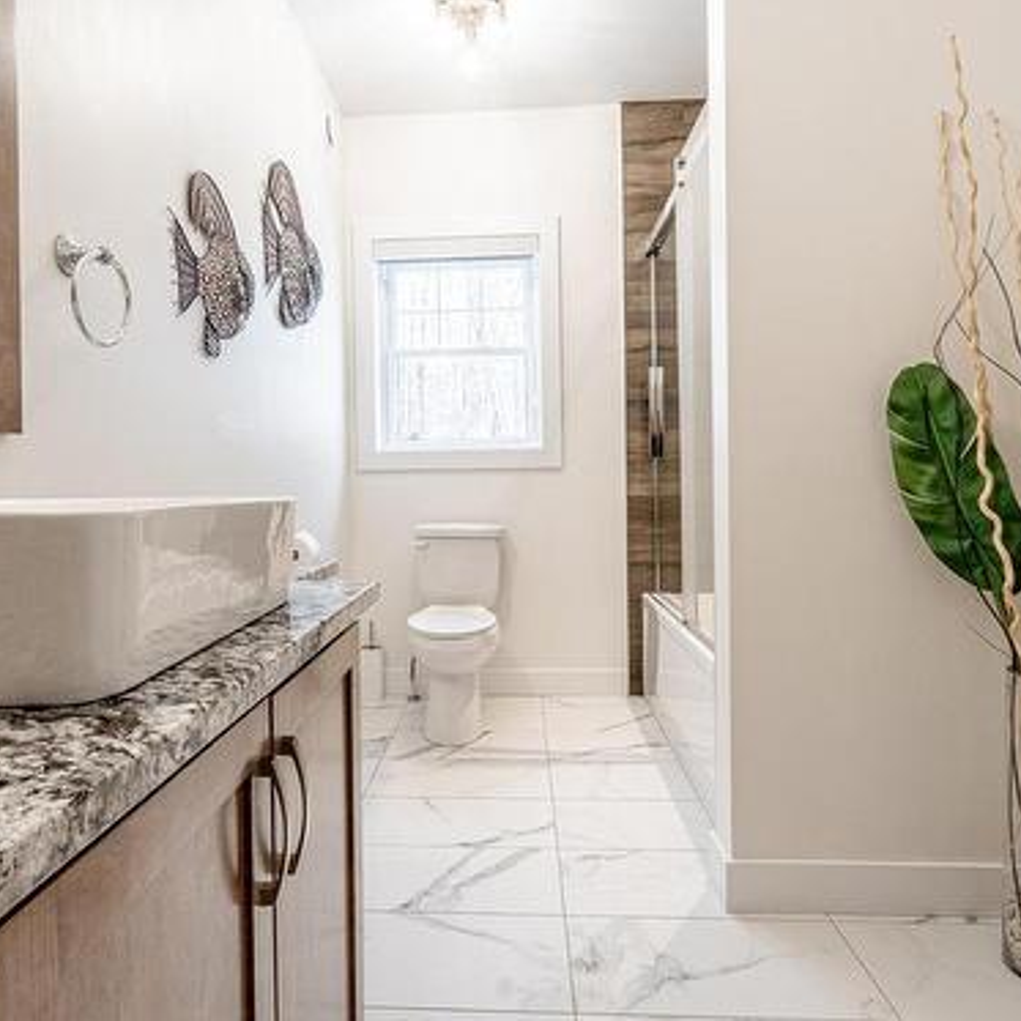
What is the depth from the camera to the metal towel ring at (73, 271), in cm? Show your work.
Edge pixels: (67, 236), (104, 348)
Physical size parallel to the image plane ~ 20.4 cm
Size in pixels = sqrt((104 - 67)**2 + (348 - 236)**2) = 118 px
Focal length ~ 810 px
Depth = focal length * physical size / size in pixels = 810 * 20.4 / 118 = 140.0 cm
